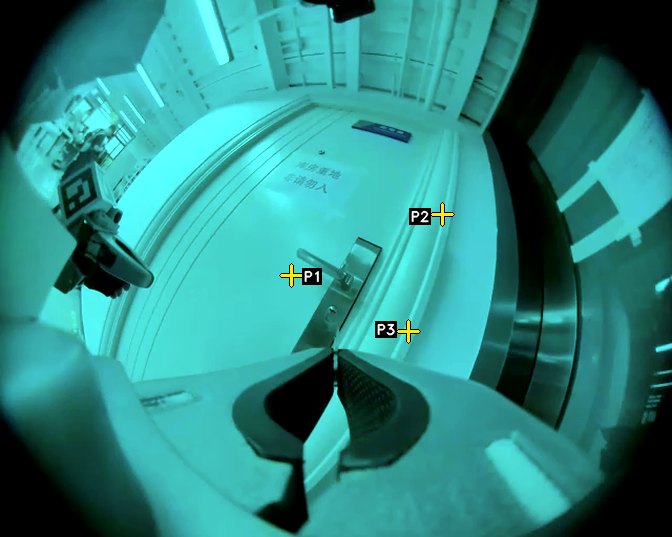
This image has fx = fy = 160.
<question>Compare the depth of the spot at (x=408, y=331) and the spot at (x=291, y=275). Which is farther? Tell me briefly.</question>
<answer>The spot at (x=291, y=275).</answer>
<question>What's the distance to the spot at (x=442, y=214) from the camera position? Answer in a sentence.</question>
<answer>I'd estimate 14.7 inches.</answer>
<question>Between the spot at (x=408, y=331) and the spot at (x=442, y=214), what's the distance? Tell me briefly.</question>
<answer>Looks like 12.7 inches.</answer>
